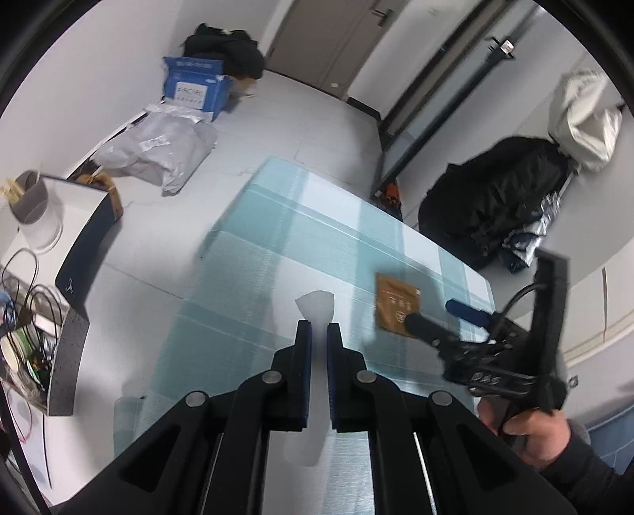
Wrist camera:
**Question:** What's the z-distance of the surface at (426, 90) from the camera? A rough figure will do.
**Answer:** About 1278 millimetres

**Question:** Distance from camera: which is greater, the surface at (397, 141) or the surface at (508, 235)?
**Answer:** The surface at (397, 141)

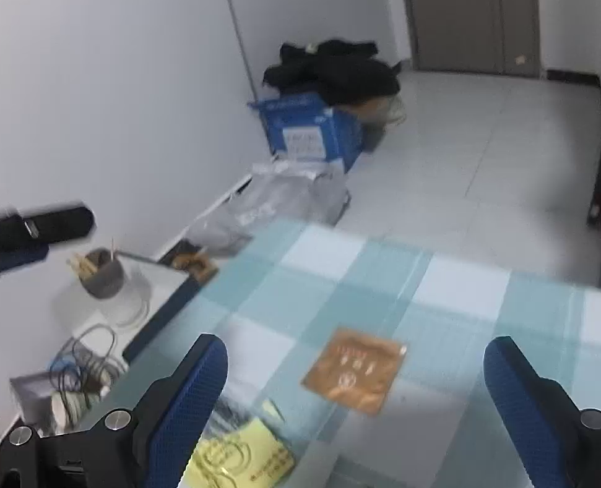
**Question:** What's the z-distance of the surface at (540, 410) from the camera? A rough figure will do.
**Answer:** About 68 millimetres

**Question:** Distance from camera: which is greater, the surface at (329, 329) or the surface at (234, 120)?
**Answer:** The surface at (234, 120)

